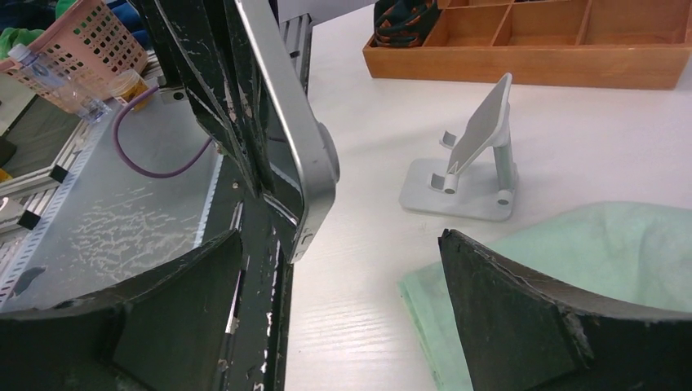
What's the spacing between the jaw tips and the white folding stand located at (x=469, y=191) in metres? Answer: 0.244 m
